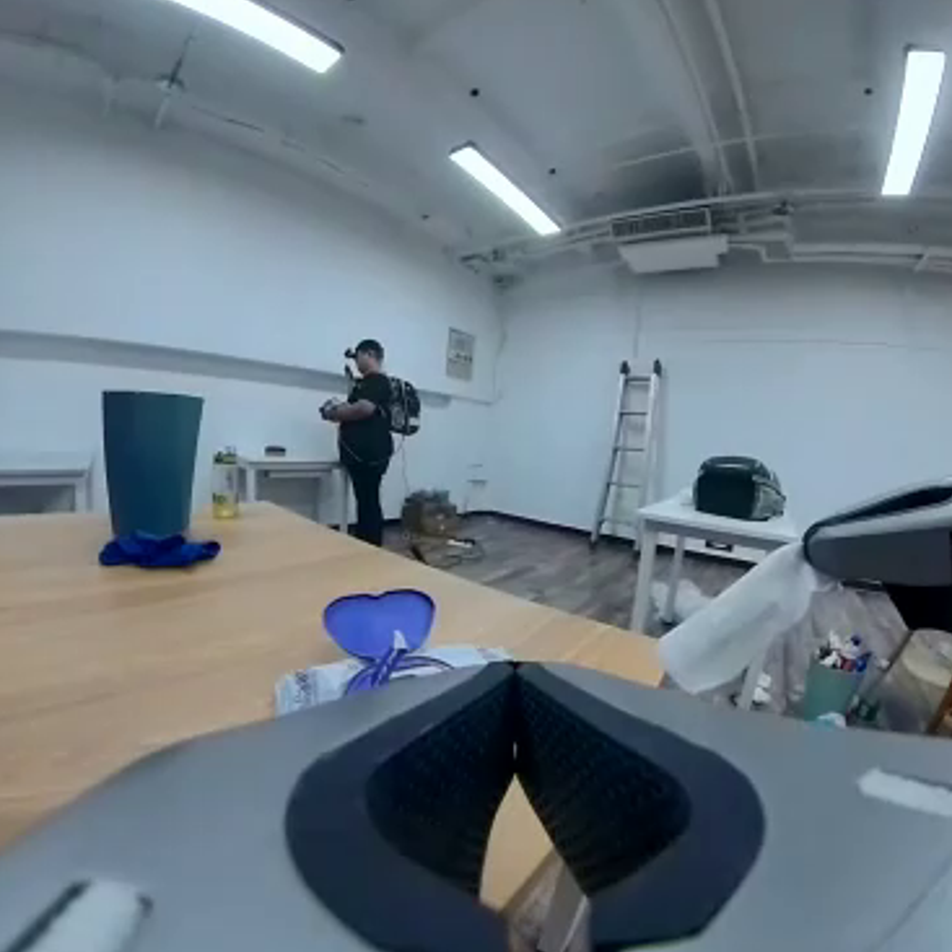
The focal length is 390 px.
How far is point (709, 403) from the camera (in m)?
3.435
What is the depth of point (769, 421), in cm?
312.4
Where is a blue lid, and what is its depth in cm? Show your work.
Position in the image: (361, 623)
Edge pixels: (326, 631), (435, 619)
Span in pixels = sqrt((435 - 326)^2 + (631 - 619)^2) = 110 px
Physical span: about 10.4 cm
Distance from the camera = focal length * physical span / span in pixels = 390 * 10.4 / 110 = 36.9 cm
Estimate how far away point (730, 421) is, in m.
3.323
